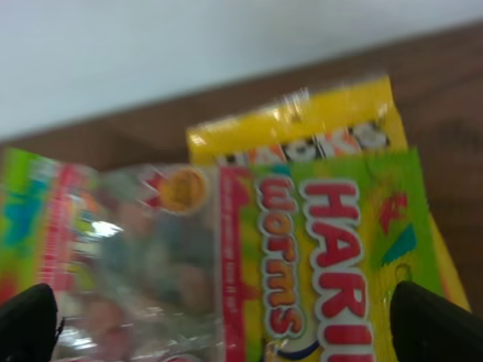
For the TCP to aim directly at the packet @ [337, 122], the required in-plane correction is 0.06 m to the right and 0.02 m up.
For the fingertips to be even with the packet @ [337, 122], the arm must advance 0.11 m.
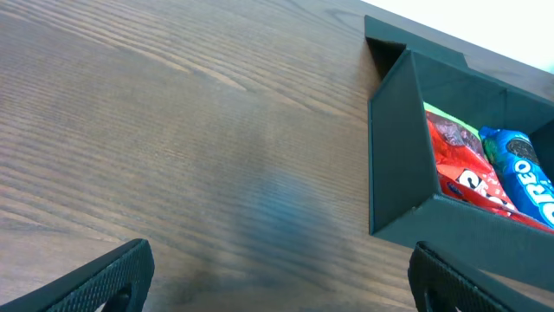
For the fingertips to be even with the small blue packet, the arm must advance 0.17 m.
